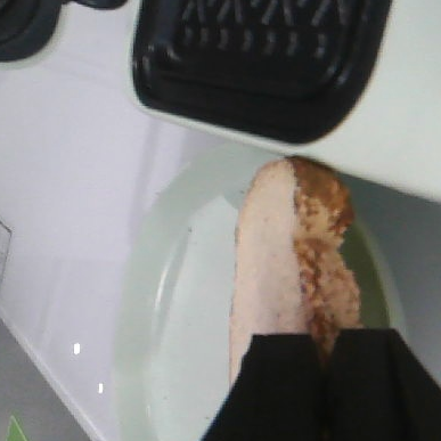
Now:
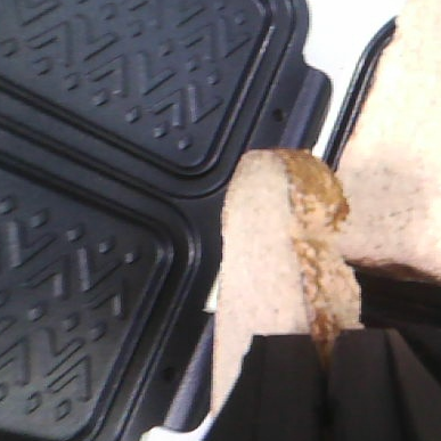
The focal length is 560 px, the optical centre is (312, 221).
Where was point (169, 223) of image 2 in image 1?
out of view
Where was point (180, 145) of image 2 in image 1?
out of view
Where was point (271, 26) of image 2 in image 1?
out of view
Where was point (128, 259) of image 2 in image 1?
out of view
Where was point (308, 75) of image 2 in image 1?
out of view
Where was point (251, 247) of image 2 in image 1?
moved
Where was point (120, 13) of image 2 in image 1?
out of view
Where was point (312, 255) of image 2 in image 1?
moved
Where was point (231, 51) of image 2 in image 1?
out of view
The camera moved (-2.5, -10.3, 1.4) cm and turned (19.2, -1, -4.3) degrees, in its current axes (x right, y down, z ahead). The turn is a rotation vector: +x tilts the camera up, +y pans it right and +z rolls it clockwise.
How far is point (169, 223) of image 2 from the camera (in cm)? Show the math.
Match in image 1: out of view, so can't triangulate
Estimated depth ≈ 24.6 cm
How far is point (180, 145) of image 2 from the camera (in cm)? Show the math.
Match in image 1: out of view, so can't triangulate
Estimated depth ≈ 25.1 cm
